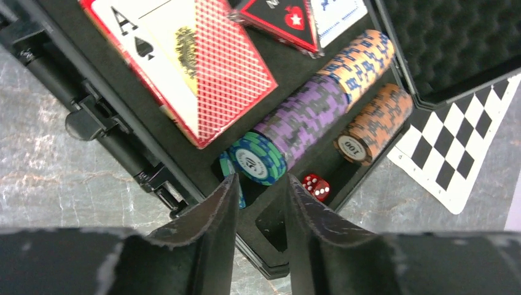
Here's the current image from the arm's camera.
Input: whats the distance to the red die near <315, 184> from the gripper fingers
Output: From the end effector fingertips to the red die near <315, 184> it is 8.1 centimetres.
